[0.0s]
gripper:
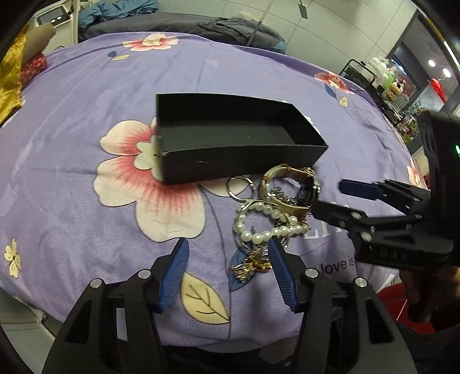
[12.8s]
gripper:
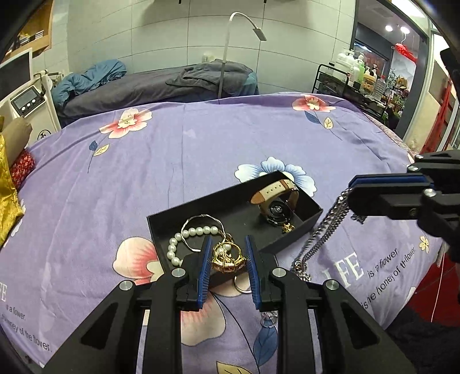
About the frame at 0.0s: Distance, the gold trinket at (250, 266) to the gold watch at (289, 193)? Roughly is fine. 10 cm
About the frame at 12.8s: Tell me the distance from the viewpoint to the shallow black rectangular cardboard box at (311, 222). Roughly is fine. I'd estimate 21 cm.
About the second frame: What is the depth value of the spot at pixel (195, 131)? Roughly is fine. The camera is 40 cm from the spot at pixel (195, 131).
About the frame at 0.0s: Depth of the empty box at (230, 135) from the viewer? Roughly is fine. Close to 21 cm.
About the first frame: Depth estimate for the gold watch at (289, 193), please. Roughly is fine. The depth is 20 cm.
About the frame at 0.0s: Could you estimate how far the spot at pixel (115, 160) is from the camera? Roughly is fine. Around 15 cm.
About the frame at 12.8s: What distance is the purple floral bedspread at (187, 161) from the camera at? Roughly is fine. Roughly 33 cm from the viewpoint.
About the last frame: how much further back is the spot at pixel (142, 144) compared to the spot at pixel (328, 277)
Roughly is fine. Close to 17 cm.
